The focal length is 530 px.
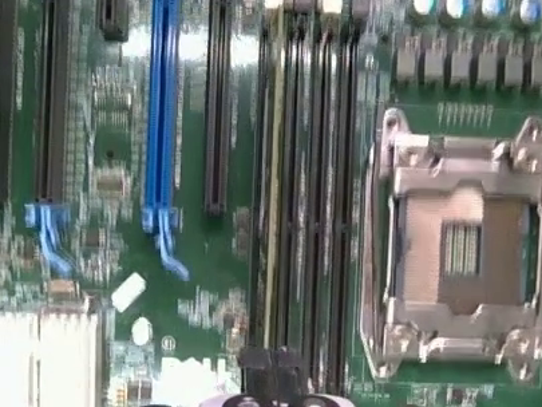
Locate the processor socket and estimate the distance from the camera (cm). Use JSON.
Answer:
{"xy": [461, 251], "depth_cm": 20.6}

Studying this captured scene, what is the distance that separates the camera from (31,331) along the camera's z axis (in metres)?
0.188

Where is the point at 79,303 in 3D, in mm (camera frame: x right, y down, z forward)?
(-72, 38, 195)

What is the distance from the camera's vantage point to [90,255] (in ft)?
0.642

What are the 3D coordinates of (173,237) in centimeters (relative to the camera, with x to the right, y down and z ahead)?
(-3.7, 1.3, 19.8)

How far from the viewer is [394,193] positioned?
202 millimetres

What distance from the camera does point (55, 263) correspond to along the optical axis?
18.0 centimetres

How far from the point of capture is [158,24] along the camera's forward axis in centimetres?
18.9

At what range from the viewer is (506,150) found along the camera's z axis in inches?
8.06

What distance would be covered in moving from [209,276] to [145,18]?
101 millimetres

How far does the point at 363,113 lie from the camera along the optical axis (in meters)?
0.204

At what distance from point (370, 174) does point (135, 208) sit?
0.295ft

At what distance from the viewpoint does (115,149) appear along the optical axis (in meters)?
0.196

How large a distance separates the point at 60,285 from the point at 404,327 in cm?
13.1

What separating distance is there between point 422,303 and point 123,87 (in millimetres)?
140
